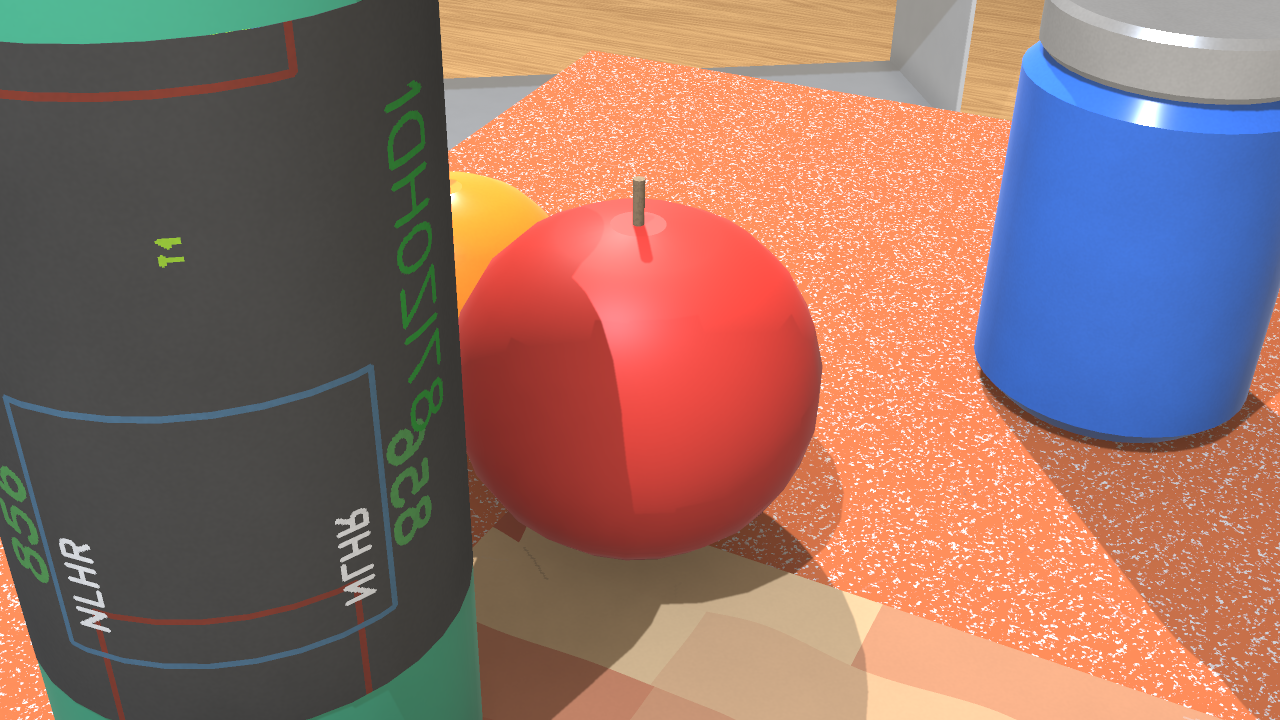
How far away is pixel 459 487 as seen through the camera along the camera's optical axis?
22.8 centimetres

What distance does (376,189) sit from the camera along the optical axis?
0.596 ft

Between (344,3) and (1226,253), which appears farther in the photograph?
(1226,253)

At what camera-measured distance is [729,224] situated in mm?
297

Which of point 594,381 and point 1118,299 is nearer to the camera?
point 594,381

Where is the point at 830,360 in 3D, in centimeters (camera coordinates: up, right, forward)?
(0.0, 5.4, 38.7)

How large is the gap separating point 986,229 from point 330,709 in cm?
30.9

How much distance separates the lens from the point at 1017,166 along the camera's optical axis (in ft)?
1.12

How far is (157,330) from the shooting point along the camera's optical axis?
17.4 centimetres

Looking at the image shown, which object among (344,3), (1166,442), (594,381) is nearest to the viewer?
(344,3)

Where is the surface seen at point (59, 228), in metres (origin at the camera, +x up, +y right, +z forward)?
(0.016, -0.070, 0.166)

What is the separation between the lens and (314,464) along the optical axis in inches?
7.59

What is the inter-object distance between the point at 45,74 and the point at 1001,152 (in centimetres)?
41.4

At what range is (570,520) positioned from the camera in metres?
0.28

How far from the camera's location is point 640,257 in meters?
0.28

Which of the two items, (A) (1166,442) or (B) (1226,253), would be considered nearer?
(B) (1226,253)

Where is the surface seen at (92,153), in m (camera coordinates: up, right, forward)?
(0.024, -0.064, 0.161)

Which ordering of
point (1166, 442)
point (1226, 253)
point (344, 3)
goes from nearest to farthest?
point (344, 3) < point (1226, 253) < point (1166, 442)

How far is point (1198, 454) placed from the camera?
1.153 feet

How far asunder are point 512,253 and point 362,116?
114 mm

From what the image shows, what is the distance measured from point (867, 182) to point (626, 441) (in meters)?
0.25

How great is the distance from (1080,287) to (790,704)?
130 mm
